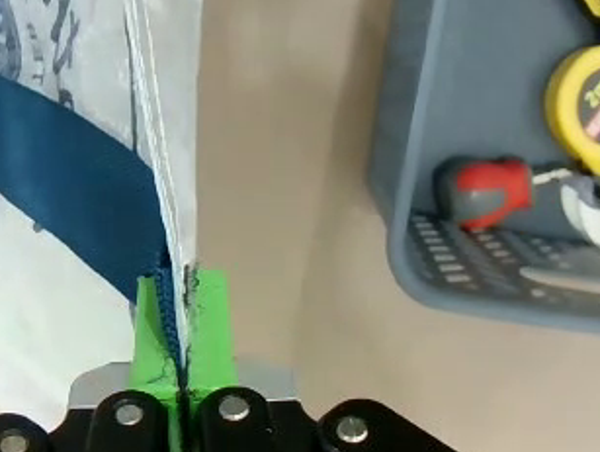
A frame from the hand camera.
Q: Pixel [301, 186] or pixel [157, 294]: which one is farther away from the camera?
A) pixel [157, 294] B) pixel [301, 186]
A: B) pixel [301, 186]
Q: Need to know if pixel [288, 40] is further from the camera than pixel [505, 366].
A) No B) Yes
A: A) No
Q: For this image, is pixel [589, 14] less than 8 inches away from the camera?
A) No B) Yes
A: A) No
Q: Okay, how far behind pixel [143, 224] does pixel [581, 396] sit?
A) 11.0 inches B) 18.4 inches C) 30.8 inches
A: A) 11.0 inches
